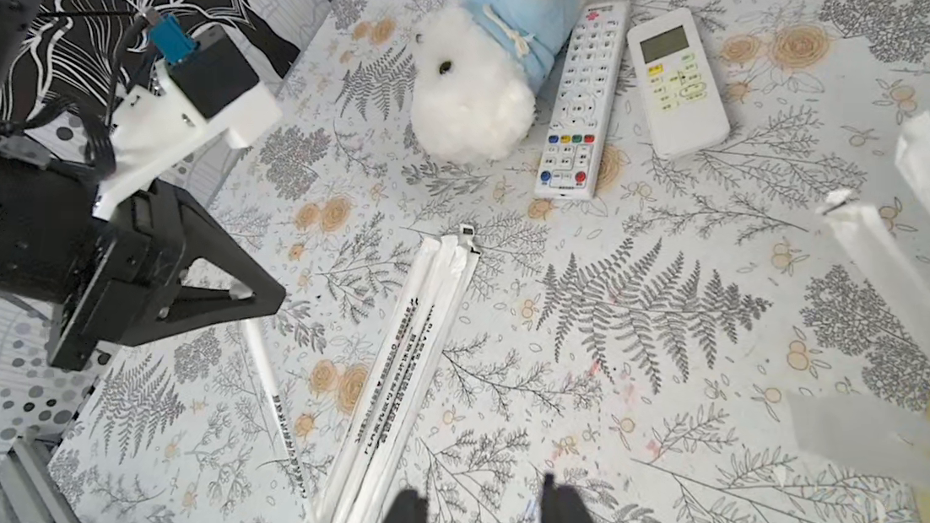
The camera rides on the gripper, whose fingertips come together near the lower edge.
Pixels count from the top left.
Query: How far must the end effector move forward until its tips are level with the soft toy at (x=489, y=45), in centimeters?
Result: 39.6 cm
